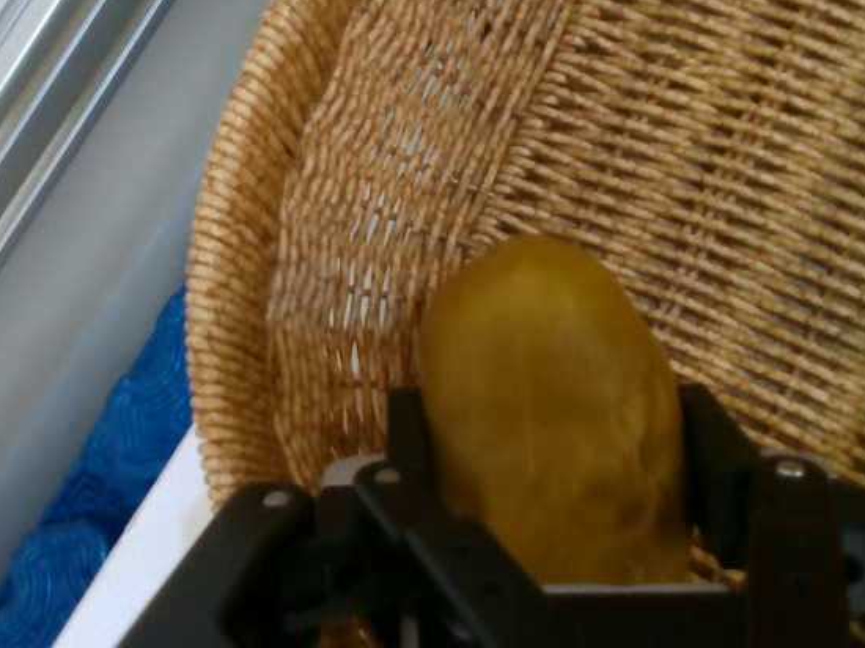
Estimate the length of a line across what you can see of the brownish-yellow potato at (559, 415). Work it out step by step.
Actual span ≈ 4.3 cm
Opposite edges: (434, 433), (678, 398)
Span in the image = √((678 − 434)² + (433 − 398)²) = 246 px
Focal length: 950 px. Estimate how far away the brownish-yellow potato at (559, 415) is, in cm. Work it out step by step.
Depth = focal length × actual span ÷ span in the image = 950 × 4.3 ÷ 246 = 16.6 cm
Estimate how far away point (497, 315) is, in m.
0.17
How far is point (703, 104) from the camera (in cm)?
23.6
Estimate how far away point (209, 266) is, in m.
0.19
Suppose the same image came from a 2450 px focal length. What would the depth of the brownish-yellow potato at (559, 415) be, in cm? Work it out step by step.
Depth = focal length × actual span ÷ span in the image = 2450 × 4.3 ÷ 246 = 42.8 cm
